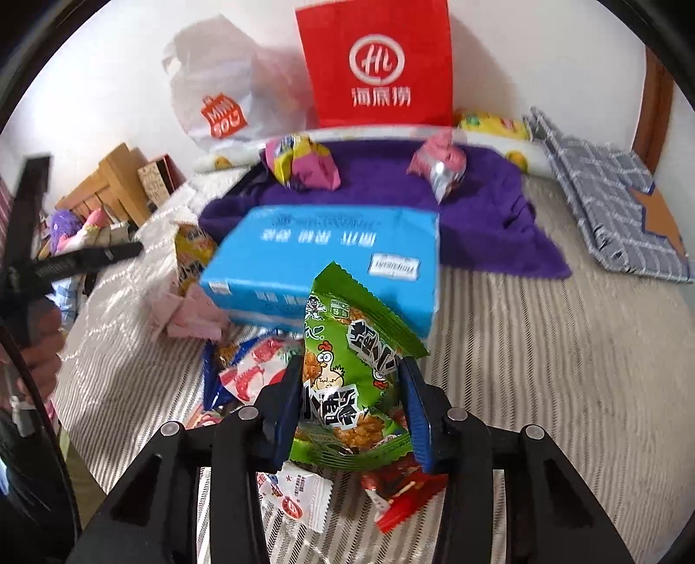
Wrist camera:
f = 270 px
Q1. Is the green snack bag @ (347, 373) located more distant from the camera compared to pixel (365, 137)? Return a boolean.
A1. false

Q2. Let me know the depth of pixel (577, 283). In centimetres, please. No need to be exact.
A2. 19

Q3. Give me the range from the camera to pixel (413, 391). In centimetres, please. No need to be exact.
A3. 9

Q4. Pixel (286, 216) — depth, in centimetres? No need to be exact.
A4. 19

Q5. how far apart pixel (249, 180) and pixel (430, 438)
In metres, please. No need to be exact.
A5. 0.36

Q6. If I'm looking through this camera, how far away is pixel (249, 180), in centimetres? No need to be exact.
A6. 32

